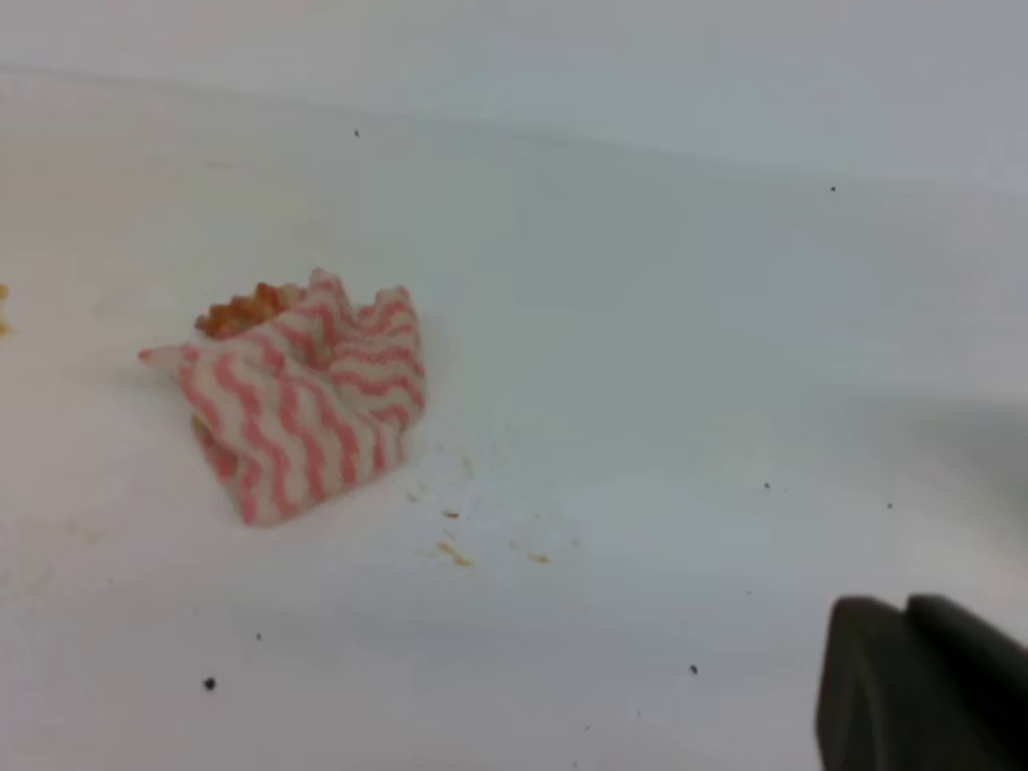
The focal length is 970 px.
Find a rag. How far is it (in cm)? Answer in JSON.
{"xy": [302, 392], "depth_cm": 33.5}
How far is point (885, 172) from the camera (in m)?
0.60
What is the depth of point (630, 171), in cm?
55.7
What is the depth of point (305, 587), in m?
0.31
